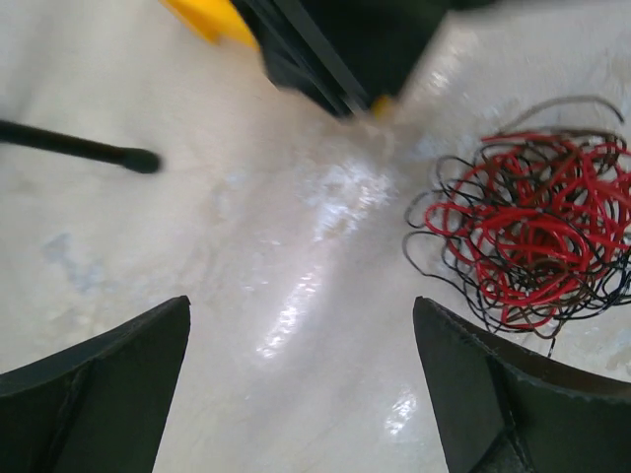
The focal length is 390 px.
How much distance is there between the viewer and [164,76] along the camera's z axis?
292 millimetres

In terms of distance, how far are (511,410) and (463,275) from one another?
0.609 feet

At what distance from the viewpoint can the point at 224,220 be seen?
0.940ft

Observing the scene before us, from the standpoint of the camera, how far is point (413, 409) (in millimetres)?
263

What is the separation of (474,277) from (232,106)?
0.682 ft

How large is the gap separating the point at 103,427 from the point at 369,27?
0.133 meters

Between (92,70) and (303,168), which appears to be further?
(92,70)

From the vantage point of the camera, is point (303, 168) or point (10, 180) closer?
point (303, 168)

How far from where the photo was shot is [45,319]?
328 mm

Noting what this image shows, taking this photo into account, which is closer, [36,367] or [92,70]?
[36,367]

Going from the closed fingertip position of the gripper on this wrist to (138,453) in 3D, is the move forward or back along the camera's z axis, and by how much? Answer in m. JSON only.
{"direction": "back", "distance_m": 0.044}

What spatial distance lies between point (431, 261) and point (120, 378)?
204mm

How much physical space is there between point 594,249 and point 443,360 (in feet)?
0.513

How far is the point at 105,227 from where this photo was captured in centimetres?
31.0

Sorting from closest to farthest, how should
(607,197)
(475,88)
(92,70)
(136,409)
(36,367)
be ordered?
(36,367) → (136,409) → (607,197) → (475,88) → (92,70)

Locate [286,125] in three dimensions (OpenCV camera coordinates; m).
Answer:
(-0.025, -0.081, 0.272)

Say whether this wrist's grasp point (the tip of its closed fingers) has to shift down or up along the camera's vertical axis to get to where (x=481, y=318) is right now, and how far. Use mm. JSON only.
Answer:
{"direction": "down", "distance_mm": 27}

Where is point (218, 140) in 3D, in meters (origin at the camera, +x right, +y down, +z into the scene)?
(-0.077, -0.074, 0.285)

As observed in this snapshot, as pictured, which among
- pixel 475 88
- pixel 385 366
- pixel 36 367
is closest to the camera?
pixel 36 367

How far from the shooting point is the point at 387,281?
10.35 inches

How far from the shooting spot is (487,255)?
24.7 cm

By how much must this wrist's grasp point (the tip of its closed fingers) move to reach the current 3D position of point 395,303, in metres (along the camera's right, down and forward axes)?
(0.059, 0.019, 0.114)

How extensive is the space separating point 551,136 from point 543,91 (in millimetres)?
29

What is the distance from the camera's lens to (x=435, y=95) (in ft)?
0.821

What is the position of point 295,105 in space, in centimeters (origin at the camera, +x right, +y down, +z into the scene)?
(-1.9, -9.4, 27.0)

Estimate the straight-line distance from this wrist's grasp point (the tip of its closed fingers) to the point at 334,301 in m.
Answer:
0.126

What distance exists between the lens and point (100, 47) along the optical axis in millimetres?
303
